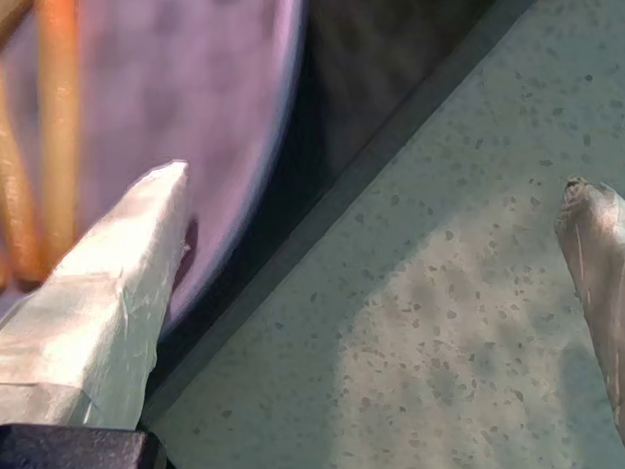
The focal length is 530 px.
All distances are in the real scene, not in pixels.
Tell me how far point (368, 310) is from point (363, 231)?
0.102 feet

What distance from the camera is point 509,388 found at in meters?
0.19

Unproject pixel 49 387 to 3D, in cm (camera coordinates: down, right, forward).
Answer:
(2.0, -3.5, 7.1)

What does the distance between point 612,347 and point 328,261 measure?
12.5cm

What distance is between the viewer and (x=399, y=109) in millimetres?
143

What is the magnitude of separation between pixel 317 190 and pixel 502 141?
0.236 ft

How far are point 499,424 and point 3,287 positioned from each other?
0.571 ft

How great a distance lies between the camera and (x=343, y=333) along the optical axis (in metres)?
0.21

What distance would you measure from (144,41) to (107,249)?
3.49 inches

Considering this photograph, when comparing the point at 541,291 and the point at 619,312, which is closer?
the point at 619,312

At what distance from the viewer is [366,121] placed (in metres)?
0.14

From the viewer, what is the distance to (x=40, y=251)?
0.526 feet

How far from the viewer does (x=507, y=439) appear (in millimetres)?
189

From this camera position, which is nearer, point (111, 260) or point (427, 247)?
point (111, 260)

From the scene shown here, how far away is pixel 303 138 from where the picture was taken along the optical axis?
15.2 cm

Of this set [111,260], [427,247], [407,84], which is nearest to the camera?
[111,260]

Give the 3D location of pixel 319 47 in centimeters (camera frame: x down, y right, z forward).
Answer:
(-5.3, 0.2, 14.7)

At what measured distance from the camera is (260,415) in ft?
0.75

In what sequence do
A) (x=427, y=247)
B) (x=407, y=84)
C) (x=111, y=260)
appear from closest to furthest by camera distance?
(x=111, y=260)
(x=407, y=84)
(x=427, y=247)

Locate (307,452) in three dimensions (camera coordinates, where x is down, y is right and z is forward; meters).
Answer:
(0.091, -0.002, 0.222)

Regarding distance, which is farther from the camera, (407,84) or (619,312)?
(407,84)

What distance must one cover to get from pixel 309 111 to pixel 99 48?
0.230 ft

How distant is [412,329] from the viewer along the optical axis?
19.9cm
